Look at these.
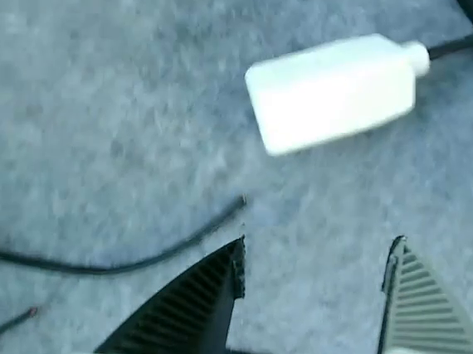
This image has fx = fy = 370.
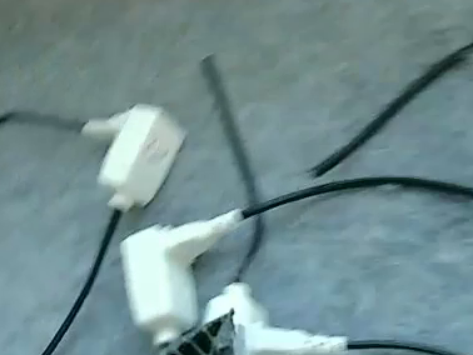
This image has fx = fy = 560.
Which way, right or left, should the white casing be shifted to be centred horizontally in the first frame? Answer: left
